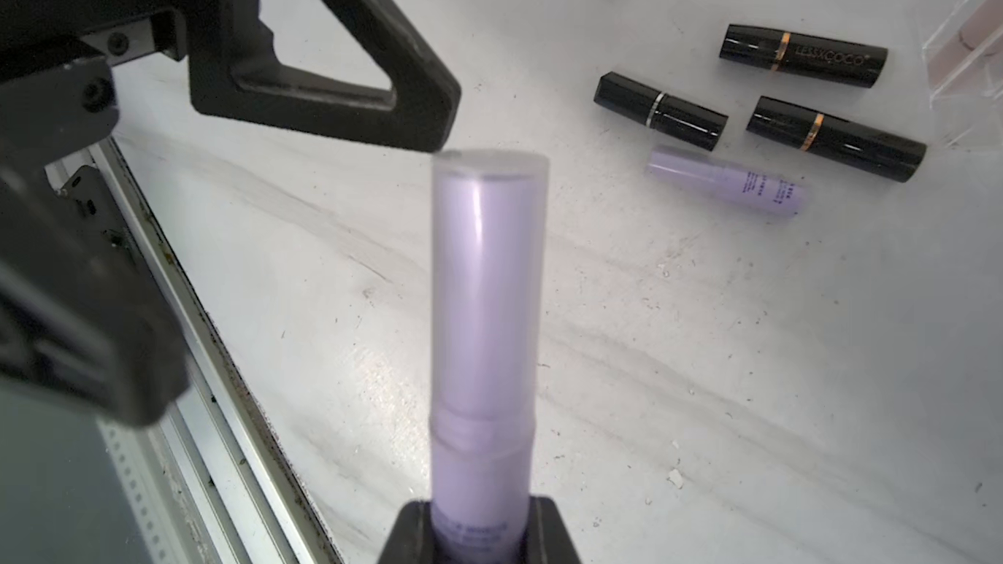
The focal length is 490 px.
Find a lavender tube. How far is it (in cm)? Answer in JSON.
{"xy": [475, 522], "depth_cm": 7.9}
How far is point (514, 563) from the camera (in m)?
0.082
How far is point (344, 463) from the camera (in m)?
0.319
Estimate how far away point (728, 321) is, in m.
0.267
